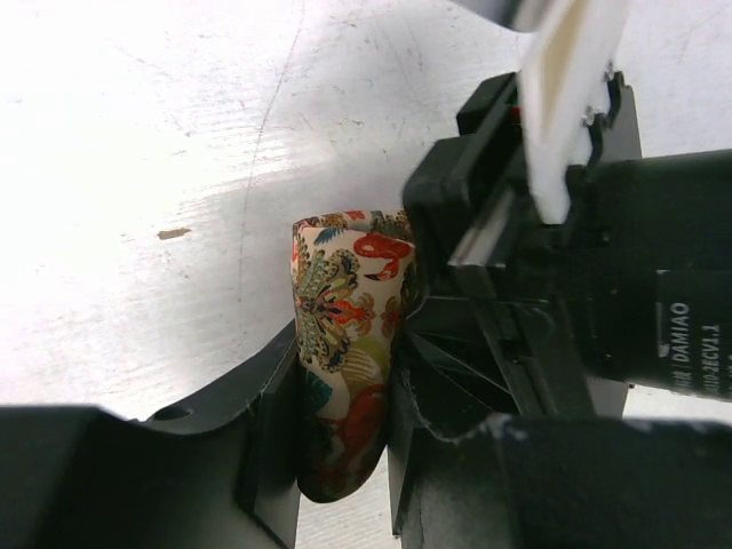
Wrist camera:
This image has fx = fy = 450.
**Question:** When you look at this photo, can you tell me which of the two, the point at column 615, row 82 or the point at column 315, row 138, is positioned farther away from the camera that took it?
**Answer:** The point at column 315, row 138, it's more distant.

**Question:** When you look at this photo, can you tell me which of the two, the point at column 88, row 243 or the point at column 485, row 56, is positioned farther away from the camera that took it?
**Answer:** The point at column 485, row 56, it's more distant.

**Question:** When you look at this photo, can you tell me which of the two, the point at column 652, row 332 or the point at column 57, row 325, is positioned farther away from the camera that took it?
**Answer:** The point at column 57, row 325, it's more distant.

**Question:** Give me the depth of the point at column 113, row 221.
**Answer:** 17.7 cm from the camera.

